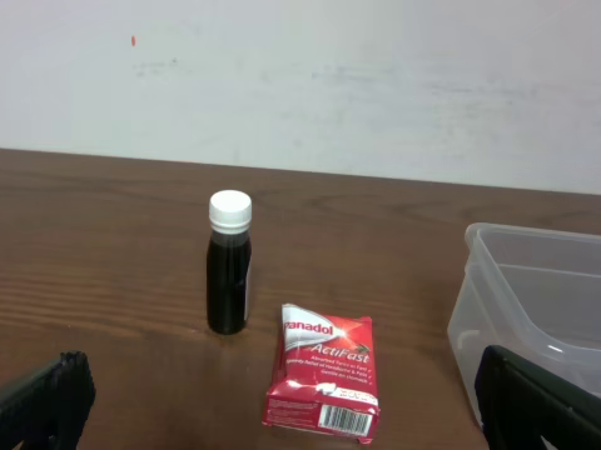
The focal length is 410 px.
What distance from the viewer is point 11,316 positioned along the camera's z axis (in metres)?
0.309

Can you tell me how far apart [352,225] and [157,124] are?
306 mm

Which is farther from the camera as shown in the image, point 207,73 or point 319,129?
point 319,129

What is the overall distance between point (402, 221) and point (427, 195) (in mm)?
101

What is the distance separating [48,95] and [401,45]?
47.3cm

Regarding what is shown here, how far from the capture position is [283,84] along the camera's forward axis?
0.537 metres

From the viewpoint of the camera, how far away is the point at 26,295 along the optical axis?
0.331 meters

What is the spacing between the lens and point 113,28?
491mm

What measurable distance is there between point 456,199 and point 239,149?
12.37 inches

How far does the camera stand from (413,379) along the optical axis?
30.6 centimetres

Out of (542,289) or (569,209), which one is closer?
(542,289)

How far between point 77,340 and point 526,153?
61.1 cm

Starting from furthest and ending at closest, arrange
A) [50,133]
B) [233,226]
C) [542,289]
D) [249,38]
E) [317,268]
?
[50,133], [249,38], [317,268], [542,289], [233,226]

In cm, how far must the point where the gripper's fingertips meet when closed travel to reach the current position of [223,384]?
20.9

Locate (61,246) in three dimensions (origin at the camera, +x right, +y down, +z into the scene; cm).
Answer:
(-24.1, 2.2, 39.3)

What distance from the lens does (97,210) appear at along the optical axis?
45.9 cm

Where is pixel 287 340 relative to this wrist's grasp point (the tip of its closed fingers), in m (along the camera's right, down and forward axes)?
(-0.002, 0.045, 0.182)

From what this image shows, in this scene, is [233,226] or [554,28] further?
[554,28]

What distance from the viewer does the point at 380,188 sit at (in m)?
0.591

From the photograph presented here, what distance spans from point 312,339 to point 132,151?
43.4 centimetres

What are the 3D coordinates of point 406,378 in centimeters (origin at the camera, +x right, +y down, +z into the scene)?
(7.8, 11.4, 30.7)

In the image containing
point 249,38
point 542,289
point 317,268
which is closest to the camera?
point 542,289

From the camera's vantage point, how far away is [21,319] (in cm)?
30.9

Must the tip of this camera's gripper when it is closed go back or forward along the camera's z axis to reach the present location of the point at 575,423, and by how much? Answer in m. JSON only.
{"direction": "back", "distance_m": 0.028}

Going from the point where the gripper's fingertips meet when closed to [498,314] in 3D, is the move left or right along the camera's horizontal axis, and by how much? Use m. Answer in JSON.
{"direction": "right", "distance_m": 0.128}

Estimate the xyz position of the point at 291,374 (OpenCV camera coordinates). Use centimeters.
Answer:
(-0.6, 9.4, 25.4)

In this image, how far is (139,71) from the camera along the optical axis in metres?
0.520
